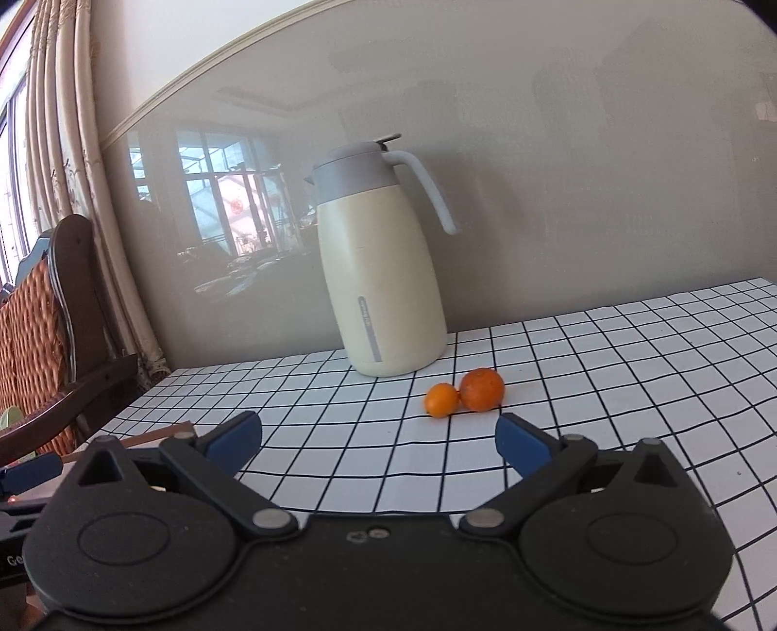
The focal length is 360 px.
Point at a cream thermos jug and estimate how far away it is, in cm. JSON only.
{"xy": [381, 281], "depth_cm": 39.5}
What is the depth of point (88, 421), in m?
0.51
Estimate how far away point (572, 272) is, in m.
0.47
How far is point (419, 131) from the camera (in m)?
0.45
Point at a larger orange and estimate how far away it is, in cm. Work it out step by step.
Location: (481, 390)
Opposite edges: (482, 368), (482, 411)
Apparent span = 411 − 368 = 43 px
Physical span ≈ 3.9 cm
Distance = focal length × physical span ÷ apparent span = 360 × 3.9 ÷ 43 = 32.7 cm
